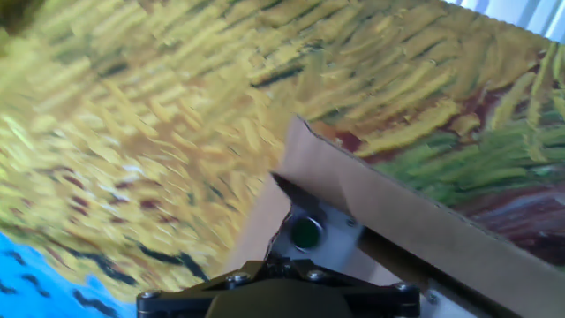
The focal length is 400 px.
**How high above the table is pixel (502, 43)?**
approx. 0.000 m

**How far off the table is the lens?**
approx. 0.403 m

